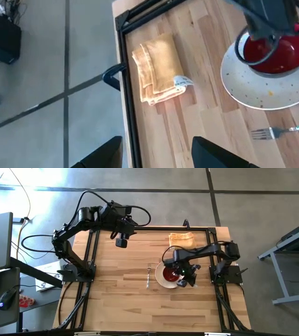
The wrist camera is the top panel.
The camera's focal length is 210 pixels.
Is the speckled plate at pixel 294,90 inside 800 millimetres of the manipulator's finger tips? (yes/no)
Yes

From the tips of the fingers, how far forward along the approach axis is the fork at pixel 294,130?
About 272 millimetres

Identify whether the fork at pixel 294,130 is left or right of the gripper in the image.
Right

